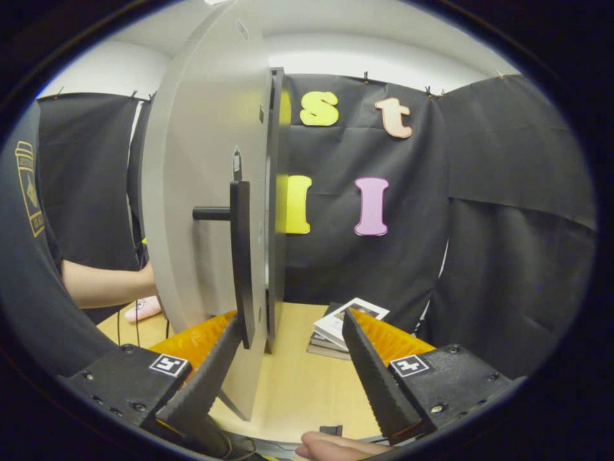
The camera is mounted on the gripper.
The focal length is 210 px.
nearer item, the point at <279, 339> vs the point at <432, 110> = the point at <279, 339>
the point at <341, 310> ↔ the point at <217, 342> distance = 59.8 cm
the point at <438, 114>-the point at <217, 342> closer to camera = the point at <217, 342>
